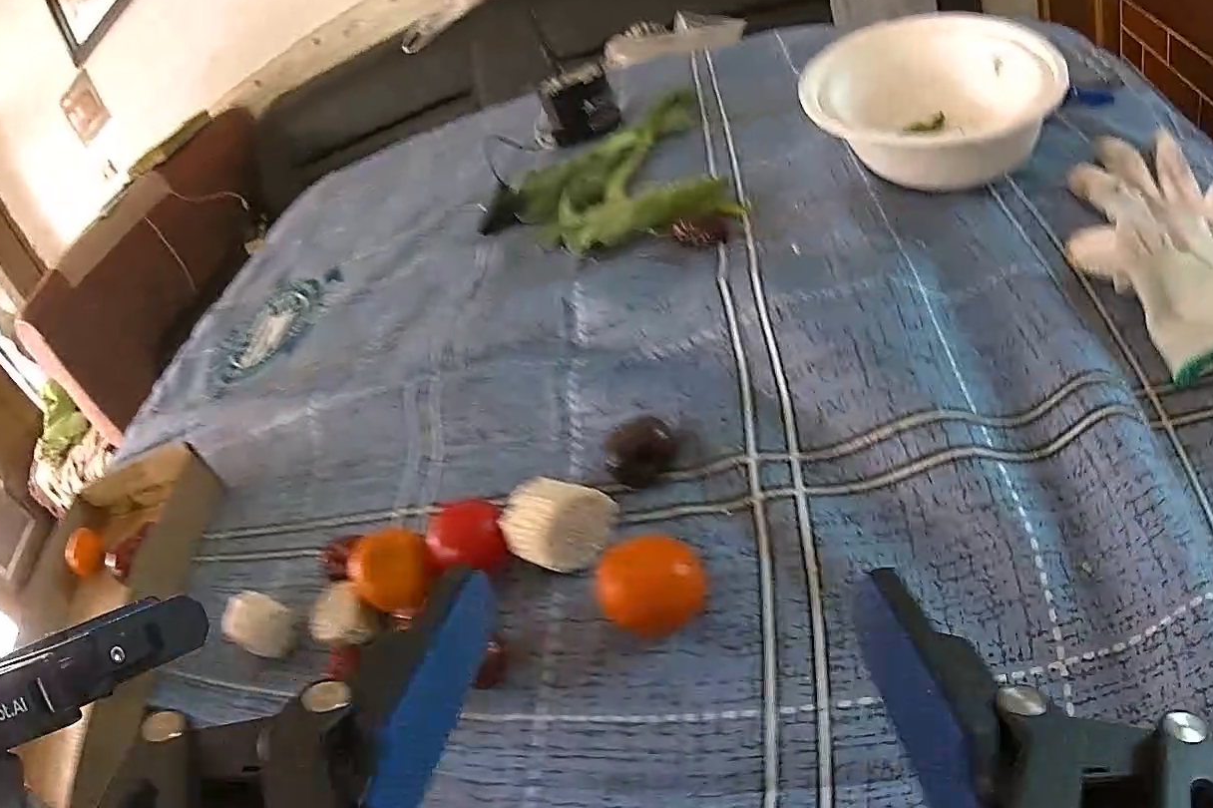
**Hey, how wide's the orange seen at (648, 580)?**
About 3.2 cm across.

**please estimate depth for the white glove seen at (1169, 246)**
18.3 cm or so.

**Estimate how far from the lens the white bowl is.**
Around 29.0 cm.

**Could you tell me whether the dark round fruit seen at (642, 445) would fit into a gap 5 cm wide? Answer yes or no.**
Yes

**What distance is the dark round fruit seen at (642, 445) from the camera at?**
Estimated at 21.5 cm.

